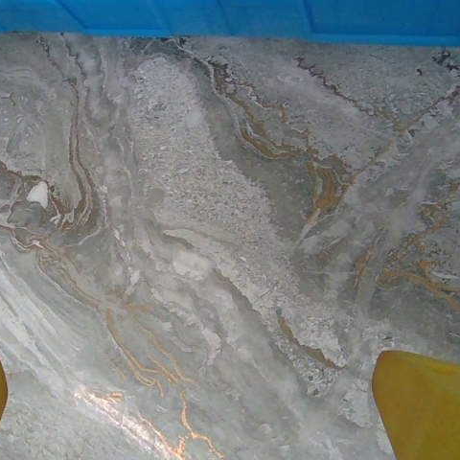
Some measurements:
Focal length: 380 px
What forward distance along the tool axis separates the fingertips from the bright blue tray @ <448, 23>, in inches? about 4.2 inches
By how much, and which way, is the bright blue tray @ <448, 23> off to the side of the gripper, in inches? right 4.3 inches
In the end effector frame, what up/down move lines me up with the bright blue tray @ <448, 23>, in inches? up 3.3 inches
